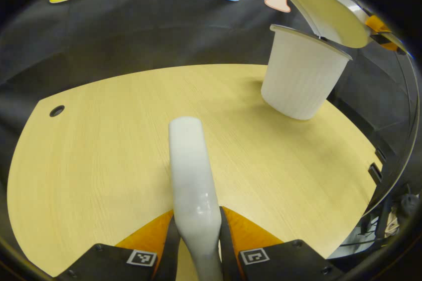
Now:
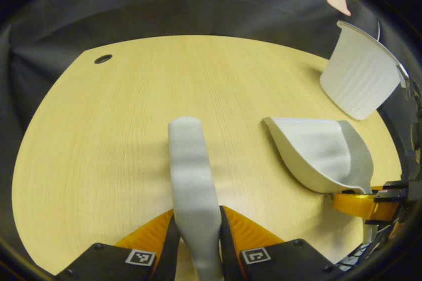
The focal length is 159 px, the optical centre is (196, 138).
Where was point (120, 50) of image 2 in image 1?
[72, 97]
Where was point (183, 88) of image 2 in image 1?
[130, 132]
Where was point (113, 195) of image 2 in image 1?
[93, 239]
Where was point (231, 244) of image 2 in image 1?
on the gripper
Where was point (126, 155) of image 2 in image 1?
[94, 203]
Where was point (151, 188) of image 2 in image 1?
[121, 229]
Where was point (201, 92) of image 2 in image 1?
[146, 133]
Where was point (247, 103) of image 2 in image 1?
hidden
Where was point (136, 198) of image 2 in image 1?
[111, 239]
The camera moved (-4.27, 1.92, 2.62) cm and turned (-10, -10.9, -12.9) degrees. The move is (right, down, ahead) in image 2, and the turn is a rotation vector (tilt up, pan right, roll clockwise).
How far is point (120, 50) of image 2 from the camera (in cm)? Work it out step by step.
Same point in image 1: (72, 97)
Lens distortion: too large to triangulate
Depth by eye ~ 42.5 cm
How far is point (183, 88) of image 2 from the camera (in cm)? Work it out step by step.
Same point in image 1: (130, 132)
Lens distortion: too large to triangulate
Depth by eye ~ 32.3 cm
